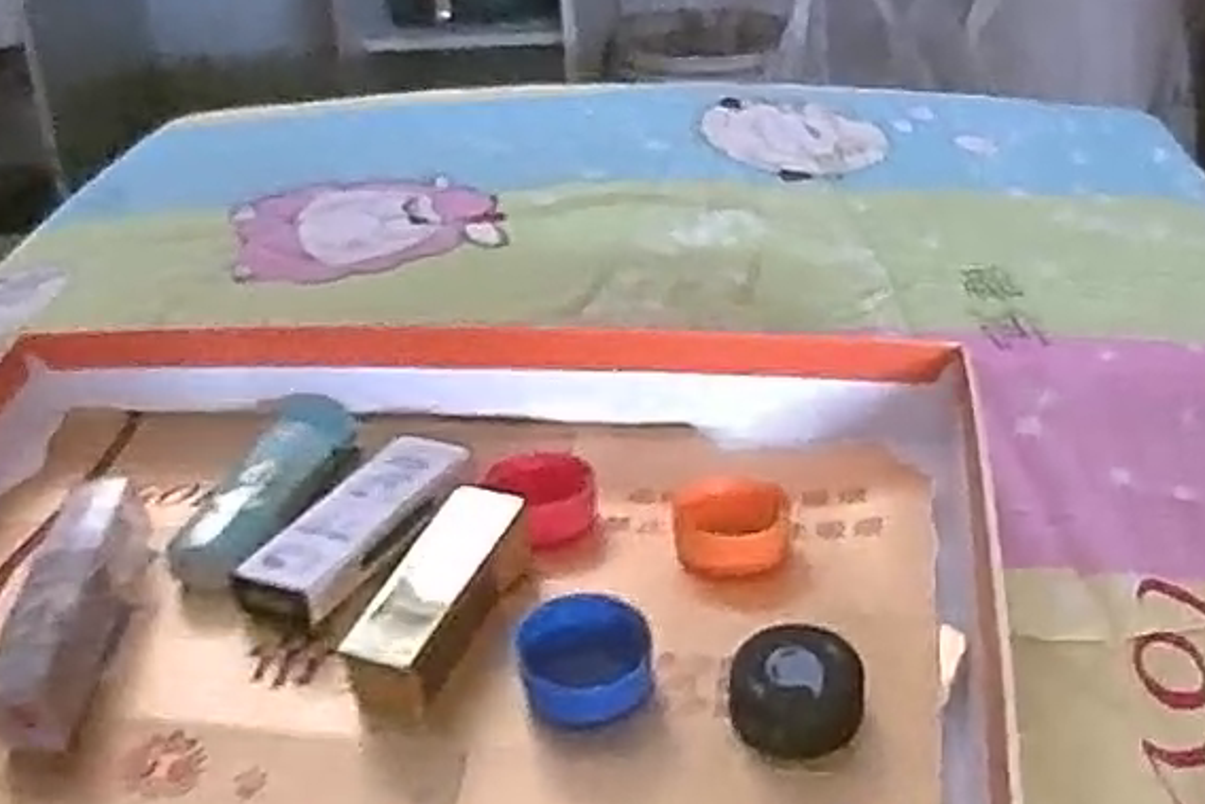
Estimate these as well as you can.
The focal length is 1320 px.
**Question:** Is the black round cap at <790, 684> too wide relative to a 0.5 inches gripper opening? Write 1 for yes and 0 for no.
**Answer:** 1

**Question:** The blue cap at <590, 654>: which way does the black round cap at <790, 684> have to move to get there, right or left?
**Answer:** left

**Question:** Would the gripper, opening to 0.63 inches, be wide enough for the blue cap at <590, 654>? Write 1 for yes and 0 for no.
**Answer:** 0

